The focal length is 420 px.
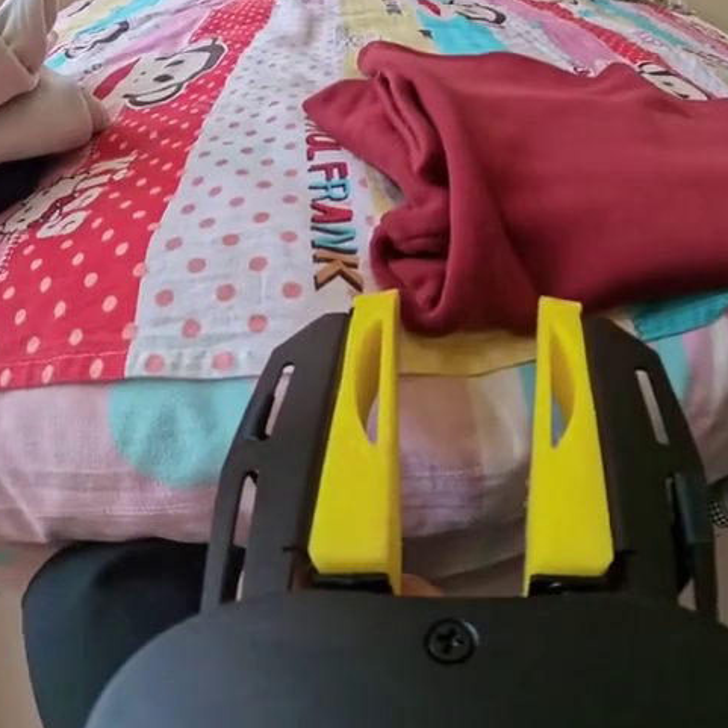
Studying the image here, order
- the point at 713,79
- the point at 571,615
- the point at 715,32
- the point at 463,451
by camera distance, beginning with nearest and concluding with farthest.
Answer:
the point at 571,615
the point at 463,451
the point at 713,79
the point at 715,32

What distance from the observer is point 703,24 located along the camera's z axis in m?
0.947

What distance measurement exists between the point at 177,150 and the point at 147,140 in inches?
2.27

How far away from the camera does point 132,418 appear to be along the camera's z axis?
0.610ft

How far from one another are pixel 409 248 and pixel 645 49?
887 millimetres

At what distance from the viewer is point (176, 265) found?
21.6 centimetres

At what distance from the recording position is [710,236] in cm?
19.3

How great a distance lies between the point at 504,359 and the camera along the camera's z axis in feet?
0.652

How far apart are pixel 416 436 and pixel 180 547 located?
0.132 m

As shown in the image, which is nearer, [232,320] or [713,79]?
[232,320]

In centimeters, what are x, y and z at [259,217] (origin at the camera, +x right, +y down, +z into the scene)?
(-6.2, -8.0, 23.4)

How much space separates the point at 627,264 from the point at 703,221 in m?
0.072

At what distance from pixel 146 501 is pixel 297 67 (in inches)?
17.14

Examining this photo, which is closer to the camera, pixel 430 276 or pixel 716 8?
pixel 430 276

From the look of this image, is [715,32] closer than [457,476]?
No

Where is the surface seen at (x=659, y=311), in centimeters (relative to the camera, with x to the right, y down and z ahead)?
(16.7, -2.8, 20.4)

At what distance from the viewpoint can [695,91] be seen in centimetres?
47.0

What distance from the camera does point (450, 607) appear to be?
54 mm

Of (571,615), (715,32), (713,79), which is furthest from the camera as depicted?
(715,32)

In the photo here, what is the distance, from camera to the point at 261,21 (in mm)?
543

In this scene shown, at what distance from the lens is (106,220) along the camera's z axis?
0.246m

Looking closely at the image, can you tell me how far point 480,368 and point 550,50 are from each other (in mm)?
676

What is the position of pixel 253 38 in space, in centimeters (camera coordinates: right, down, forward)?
(-17.8, -43.1, 48.2)
